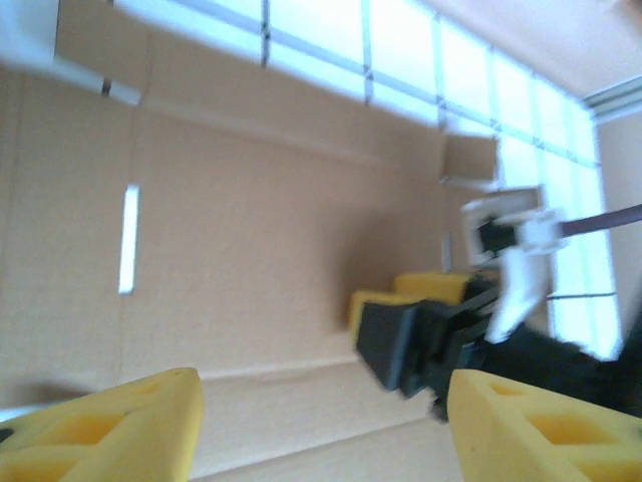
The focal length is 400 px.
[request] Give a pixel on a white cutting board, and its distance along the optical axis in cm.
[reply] No white cutting board visible
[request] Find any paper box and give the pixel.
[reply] x=250, y=231
